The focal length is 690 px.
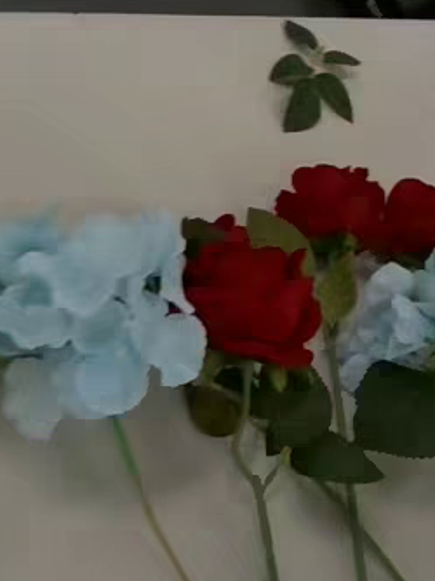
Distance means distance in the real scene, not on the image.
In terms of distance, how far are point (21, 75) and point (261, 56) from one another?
250 millimetres

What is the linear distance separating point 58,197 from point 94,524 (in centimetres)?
22.0

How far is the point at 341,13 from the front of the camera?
2.373 metres

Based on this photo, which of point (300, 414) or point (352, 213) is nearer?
point (300, 414)

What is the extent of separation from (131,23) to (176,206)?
0.190 metres

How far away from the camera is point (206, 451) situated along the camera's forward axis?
42.5 centimetres

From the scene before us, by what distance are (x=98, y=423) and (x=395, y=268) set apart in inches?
8.93

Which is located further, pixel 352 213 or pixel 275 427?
pixel 352 213

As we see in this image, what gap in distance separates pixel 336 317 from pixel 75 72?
27.6cm

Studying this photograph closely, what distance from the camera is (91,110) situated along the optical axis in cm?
52.2

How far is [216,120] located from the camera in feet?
1.918

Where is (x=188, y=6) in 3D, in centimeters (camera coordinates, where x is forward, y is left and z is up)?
(202.8, 8.5, 83.9)

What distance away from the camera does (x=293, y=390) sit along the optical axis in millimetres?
397

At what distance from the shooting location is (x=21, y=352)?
1.066ft

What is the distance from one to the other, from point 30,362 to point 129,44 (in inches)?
13.95

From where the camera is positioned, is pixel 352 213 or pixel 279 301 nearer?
pixel 279 301

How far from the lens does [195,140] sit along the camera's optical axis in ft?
1.836

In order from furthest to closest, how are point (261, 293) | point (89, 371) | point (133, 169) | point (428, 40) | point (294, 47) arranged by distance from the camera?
1. point (428, 40)
2. point (294, 47)
3. point (133, 169)
4. point (261, 293)
5. point (89, 371)

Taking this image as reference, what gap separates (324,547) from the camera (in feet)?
1.411

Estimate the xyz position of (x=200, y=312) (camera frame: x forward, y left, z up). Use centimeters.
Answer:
(36.6, 0.9, -1.2)

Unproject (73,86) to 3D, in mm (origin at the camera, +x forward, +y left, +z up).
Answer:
(527, 110, 157)

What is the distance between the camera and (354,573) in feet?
1.415

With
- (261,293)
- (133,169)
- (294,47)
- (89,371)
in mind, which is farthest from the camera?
(294,47)
